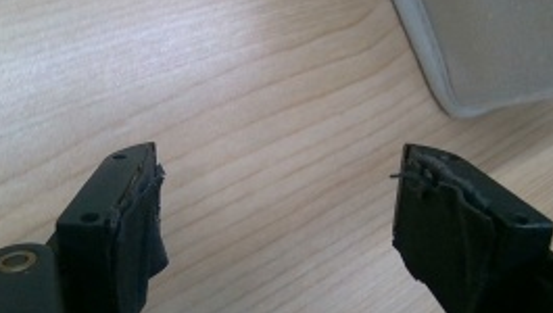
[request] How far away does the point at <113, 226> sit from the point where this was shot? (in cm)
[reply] Estimated at 7 centimetres.
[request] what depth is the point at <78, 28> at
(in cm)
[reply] Close to 12 centimetres.
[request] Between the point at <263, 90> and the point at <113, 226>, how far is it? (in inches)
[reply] About 3 inches apart.
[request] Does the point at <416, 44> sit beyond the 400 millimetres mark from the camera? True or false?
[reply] false
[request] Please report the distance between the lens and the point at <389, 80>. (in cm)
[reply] 17 centimetres.
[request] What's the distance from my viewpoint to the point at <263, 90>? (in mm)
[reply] It's about 146 millimetres away.
